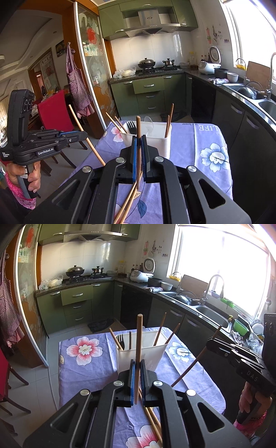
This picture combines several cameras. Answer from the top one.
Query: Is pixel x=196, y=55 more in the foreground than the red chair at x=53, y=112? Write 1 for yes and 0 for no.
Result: 0
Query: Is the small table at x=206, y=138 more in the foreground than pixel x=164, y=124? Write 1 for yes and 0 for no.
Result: 0
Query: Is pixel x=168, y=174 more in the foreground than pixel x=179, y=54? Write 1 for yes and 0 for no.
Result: 1
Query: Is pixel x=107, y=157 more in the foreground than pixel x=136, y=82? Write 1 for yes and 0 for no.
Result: 1
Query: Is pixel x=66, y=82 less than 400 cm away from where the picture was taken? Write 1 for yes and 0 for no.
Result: 1
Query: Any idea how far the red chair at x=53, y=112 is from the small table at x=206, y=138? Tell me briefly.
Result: Looks like 133.3 cm.
